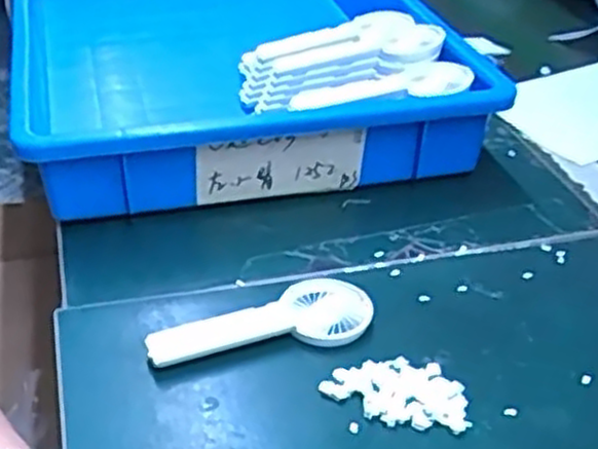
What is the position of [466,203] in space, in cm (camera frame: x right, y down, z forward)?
(13.2, -1.4, 64.2)

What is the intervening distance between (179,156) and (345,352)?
19.3 cm

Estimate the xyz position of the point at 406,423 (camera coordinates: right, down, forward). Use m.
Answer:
(0.060, 0.112, 0.439)

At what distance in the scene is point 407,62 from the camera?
698 millimetres

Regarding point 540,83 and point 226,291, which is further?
point 540,83

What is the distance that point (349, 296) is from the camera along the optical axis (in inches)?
20.72

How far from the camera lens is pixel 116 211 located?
59.2 centimetres

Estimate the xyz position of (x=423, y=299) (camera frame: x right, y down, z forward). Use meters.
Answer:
(0.083, 0.051, 0.535)

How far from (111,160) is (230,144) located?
88mm

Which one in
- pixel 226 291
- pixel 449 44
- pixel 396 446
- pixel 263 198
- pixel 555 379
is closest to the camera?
pixel 396 446

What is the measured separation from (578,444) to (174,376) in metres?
0.233

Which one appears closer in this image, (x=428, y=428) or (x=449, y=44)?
(x=428, y=428)

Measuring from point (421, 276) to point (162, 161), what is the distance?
0.656ft

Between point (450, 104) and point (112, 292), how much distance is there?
0.283 m

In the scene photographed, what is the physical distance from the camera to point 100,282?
21.33 inches

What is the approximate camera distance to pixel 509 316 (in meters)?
0.528

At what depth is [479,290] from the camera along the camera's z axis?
1.813ft

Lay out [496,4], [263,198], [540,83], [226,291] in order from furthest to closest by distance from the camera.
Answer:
[496,4] > [540,83] > [263,198] > [226,291]

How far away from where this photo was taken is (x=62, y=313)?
1.675ft

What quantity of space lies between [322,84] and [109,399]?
35.9 cm

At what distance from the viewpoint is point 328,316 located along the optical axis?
1.658 feet

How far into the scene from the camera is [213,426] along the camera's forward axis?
43.1 cm

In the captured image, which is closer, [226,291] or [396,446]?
[396,446]
